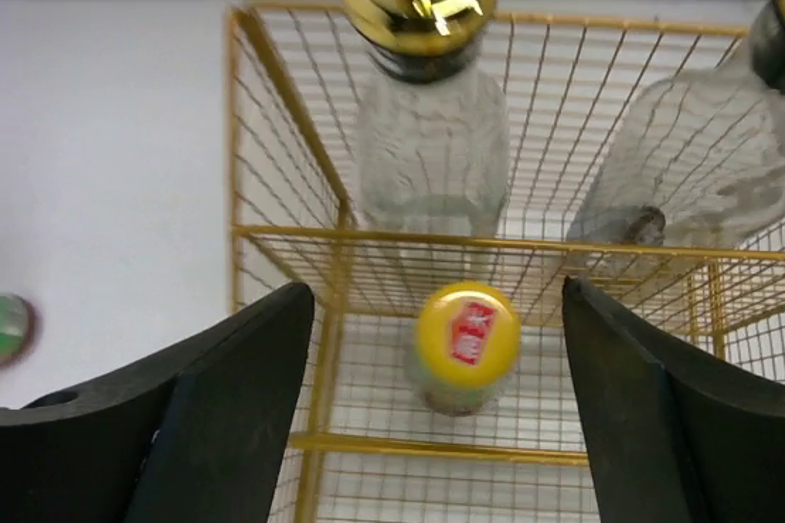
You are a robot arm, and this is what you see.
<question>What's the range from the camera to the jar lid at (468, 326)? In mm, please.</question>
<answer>167 mm</answer>
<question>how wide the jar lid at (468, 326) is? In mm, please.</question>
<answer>31 mm</answer>
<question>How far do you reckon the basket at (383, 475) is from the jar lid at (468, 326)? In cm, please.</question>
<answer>24.2 cm</answer>
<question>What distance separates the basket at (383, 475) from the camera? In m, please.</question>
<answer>0.361 m</answer>
